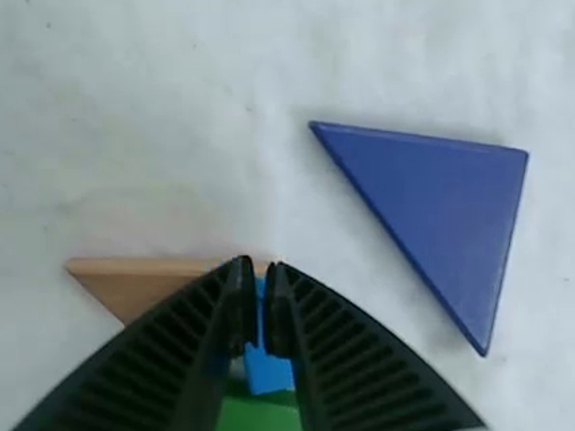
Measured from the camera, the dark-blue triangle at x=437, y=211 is 13.0 cm away.
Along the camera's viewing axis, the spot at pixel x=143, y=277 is 13.8 cm out.
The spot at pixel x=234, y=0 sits 12.6 cm from the camera.
